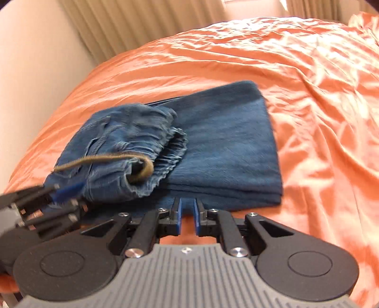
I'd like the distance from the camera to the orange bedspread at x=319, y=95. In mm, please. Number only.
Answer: 217
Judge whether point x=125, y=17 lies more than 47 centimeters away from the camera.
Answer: Yep
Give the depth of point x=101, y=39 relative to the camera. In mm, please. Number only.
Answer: 1294
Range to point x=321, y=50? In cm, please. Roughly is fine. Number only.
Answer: 32
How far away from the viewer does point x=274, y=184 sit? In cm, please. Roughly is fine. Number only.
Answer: 17
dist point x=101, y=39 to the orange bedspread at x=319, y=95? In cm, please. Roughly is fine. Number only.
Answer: 187
